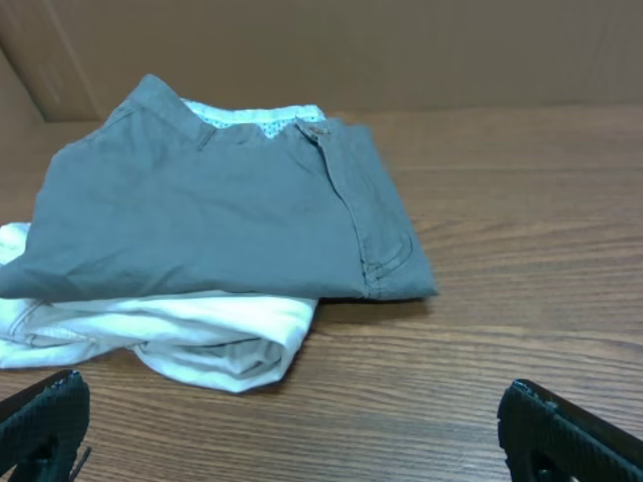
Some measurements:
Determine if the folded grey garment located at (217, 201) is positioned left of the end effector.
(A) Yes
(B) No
(A)
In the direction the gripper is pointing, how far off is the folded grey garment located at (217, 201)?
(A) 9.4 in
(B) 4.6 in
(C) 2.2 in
(A)
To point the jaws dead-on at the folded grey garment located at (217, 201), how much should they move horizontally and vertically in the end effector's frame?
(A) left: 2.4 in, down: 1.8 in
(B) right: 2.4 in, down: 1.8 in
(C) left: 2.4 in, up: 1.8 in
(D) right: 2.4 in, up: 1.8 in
(A)
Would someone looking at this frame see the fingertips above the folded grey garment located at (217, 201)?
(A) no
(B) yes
(A)
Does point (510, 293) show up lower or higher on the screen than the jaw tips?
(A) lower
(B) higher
(B)
